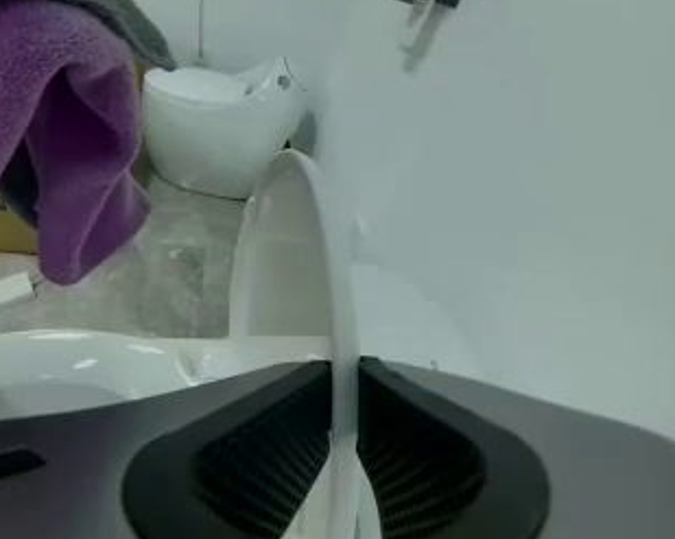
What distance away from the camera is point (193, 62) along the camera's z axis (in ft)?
4.651

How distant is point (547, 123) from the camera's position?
40.0 cm

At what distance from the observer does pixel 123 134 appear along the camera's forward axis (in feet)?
0.342

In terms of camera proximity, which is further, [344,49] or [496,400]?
[344,49]

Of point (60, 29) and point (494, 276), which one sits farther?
point (494, 276)

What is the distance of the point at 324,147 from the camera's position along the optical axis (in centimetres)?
124.4

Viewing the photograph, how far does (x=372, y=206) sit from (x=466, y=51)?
45.9 centimetres

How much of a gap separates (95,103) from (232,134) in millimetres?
1148

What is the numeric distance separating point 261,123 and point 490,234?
3.049 feet

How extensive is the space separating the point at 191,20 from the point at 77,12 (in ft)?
5.800

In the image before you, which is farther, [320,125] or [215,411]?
[320,125]

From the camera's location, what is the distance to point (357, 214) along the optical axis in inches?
37.73

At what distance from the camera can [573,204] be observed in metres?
0.377

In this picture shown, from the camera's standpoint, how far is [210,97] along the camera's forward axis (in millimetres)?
1029

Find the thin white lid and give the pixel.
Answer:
[295,273]

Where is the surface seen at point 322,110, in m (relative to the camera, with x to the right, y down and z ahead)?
(-0.069, -0.684, 1.309)

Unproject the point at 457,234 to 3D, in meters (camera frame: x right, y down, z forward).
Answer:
(0.221, -0.060, 0.585)

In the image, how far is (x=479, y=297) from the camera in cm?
53.5
